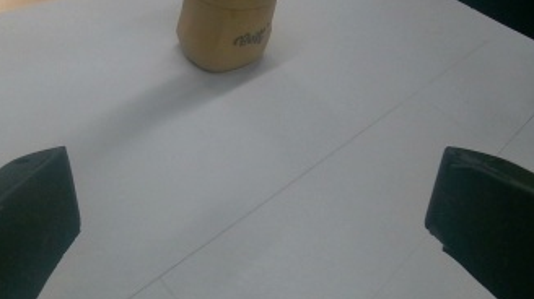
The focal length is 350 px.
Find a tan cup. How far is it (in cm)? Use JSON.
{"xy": [223, 26], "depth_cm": 28.1}
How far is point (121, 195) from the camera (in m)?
0.23
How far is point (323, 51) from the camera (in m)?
0.37
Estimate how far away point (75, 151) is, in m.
0.25
